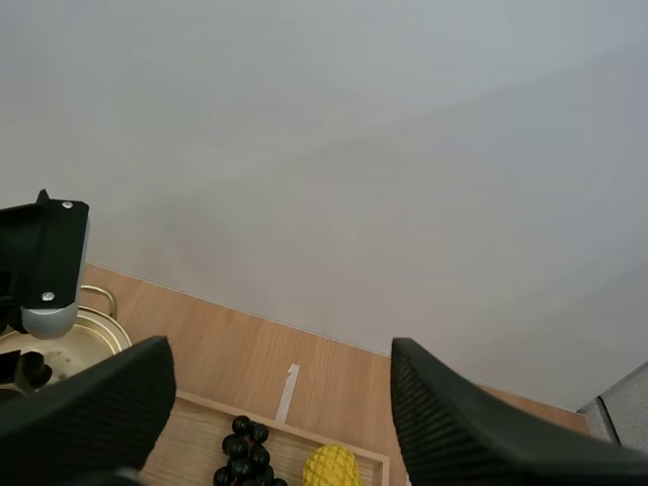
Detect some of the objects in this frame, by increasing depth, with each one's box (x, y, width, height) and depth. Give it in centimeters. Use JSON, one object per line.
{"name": "wooden tray", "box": [142, 392, 248, 94], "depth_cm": 40.5}
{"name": "gold metal pot", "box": [0, 286, 132, 99], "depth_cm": 41.1}

